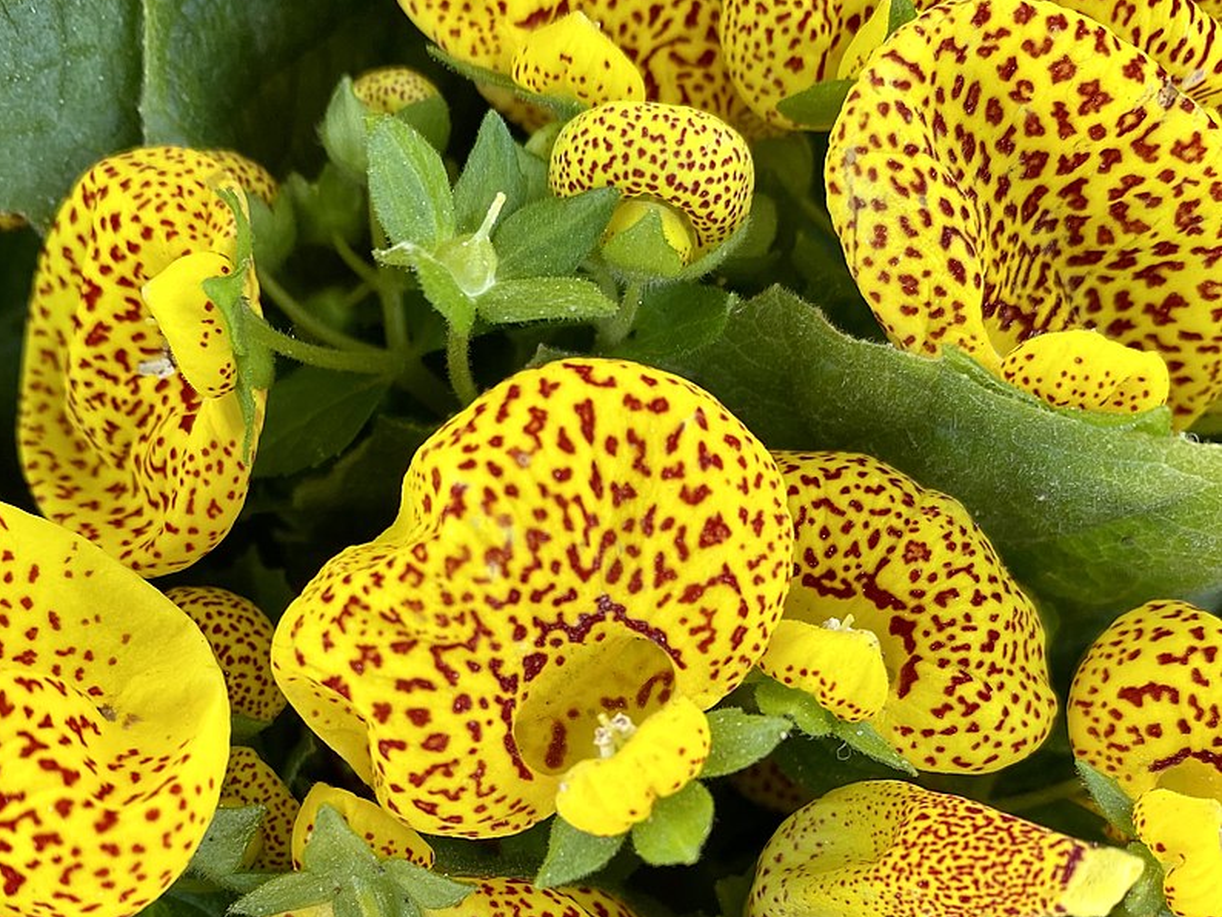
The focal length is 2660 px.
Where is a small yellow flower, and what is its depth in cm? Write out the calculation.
Pixel: (919, 876)
Endpoints: (753, 883), (1141, 868)
Size in the image = √((1141 - 753)² + (883 - 868)²) = 388 px
Physical size ≈ 3.0 cm
Depth = focal length · physical size / size in the image = 2660 · 3.0 / 388 = 20.6 cm
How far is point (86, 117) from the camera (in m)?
0.27
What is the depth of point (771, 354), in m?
0.23
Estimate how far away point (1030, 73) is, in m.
0.22
